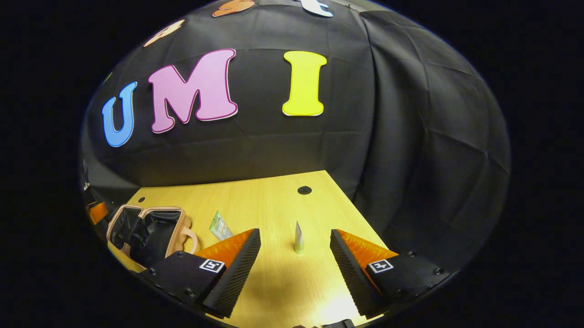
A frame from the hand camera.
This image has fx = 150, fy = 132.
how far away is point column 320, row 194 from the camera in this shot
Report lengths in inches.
21.1 inches
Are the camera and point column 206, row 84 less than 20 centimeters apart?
Nope
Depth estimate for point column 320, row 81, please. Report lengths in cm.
45.6 centimeters
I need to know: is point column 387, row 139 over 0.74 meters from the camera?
Nope
